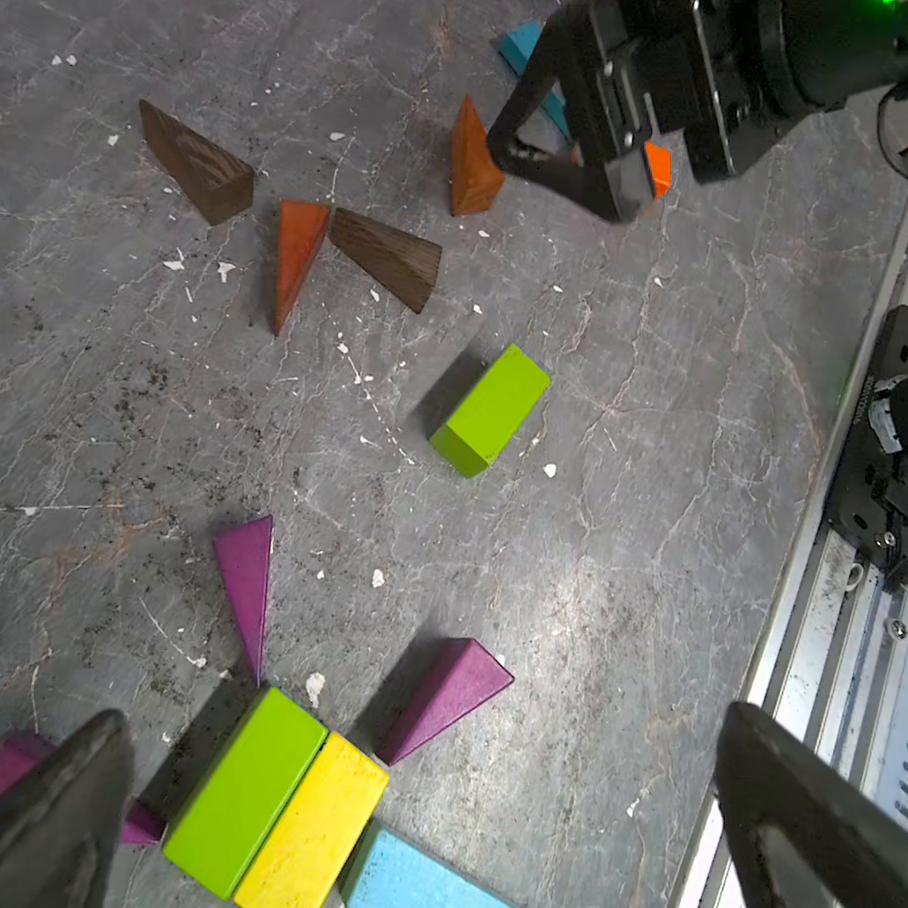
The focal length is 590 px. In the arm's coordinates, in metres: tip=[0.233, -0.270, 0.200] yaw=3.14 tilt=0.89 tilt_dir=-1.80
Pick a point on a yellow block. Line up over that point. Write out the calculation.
Yellow block: at (289, 880)
Going straight down, the gripper lands at: (313, 704)
Offset right in the picture ≈ -0.008 m
Offset up in the picture ≈ -0.054 m
Picture right, in the arm's axes = (cos(yaw), sin(yaw)) = (cos(3.14), sin(3.14)) = (-1.000, 0.002)
Picture up, in the arm's axes = (-sin(yaw), cos(yaw)) = (-0.002, -1.000)
Move = offset right × picture right + offset up × picture up = -0.008 × (-1.000, 0.002) + (-0.054) × (-0.002, -1.000) = (0.008, 0.054) m
Goal = tip + move = (0.233, -0.270) + (0.008, 0.054) = (0.241, -0.216) m
Length of the move = √(0.008² + 0.054²) = 0.055 m
Lined up before the move (within 0.02 m)? 0.055 ≥ 0.02, so no
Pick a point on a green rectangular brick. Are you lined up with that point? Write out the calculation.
Green rectangular brick: at (242, 795)
Going straight down, the gripper lands at: (313, 704)
Offset right in the picture ≈ -0.027 m
Offset up in the picture ≈ -0.028 m
Picture right, in the arm's axes = (cos(yaw), sin(yaw)) = (cos(3.14), sin(3.14)) = (-1.000, 0.002)
Picture up, in the arm's axes = (-sin(yaw), cos(yaw)) = (-0.002, -1.000)
Move = offset right × picture right + offset up × picture up = -0.027 × (-1.000, 0.002) + (-0.028) × (-0.002, -1.000) = (0.027, 0.028) m
Goal = tip + move = (0.233, -0.270) + (0.027, 0.028) = (0.260, -0.242) m
Length of the move = √(0.027² + 0.028²) = 0.039 m
Lined up (within 0.02 m)? 0.039 ≥ 0.02, so no
